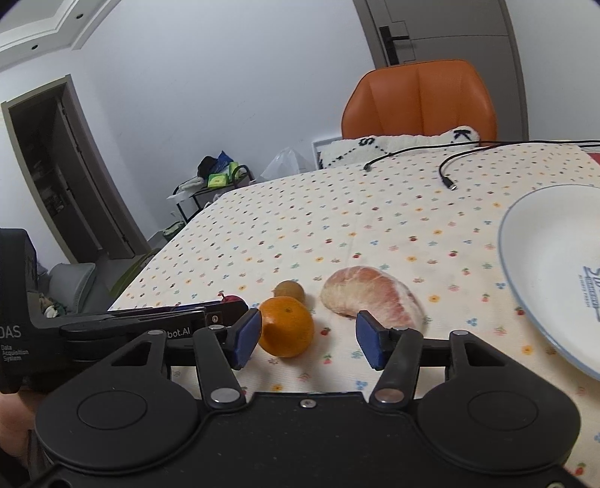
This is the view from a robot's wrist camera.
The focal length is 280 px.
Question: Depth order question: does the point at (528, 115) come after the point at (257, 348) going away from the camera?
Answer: yes

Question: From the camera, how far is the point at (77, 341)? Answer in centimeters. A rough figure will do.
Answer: about 10cm

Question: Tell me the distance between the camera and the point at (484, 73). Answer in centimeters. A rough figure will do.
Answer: about 110cm

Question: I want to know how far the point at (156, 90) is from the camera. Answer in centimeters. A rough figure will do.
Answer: about 169cm

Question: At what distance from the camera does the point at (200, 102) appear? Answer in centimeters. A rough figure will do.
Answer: about 169cm

